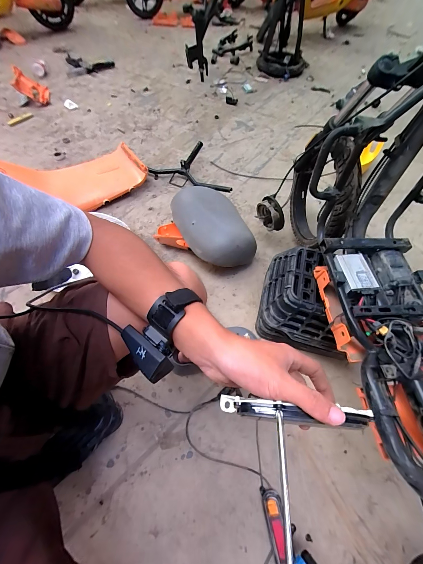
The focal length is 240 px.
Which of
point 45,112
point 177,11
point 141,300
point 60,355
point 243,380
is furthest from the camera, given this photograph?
point 177,11

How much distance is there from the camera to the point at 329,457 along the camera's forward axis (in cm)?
63.6

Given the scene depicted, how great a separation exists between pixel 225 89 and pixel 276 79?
1.590ft

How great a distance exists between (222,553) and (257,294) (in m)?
0.658

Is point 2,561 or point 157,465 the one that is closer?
point 2,561

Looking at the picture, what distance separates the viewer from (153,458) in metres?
0.616

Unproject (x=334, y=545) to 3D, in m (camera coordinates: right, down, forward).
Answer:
(0.279, 0.600, 0.551)

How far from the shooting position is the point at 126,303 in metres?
0.296

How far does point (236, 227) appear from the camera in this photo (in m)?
0.809

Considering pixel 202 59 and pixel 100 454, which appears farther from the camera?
pixel 202 59

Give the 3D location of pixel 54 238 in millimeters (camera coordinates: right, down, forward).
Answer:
(-171, -47, 264)

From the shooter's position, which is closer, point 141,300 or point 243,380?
point 243,380

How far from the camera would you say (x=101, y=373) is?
14.85 inches

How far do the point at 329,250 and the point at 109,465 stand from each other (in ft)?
2.494

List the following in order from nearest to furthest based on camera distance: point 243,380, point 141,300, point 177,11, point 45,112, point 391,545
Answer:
point 243,380 < point 141,300 < point 391,545 < point 45,112 < point 177,11

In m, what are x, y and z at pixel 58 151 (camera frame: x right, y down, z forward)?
(-0.718, -0.613, 1.133)

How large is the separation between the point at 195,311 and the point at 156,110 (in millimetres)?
1439

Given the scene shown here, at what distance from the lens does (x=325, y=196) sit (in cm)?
55.7

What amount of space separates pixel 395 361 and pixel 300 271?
287 mm

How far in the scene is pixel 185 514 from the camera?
0.565 meters

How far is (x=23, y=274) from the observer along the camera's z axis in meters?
0.260

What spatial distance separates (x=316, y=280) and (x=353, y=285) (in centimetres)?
9.4

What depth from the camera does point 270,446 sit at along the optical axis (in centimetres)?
64.6
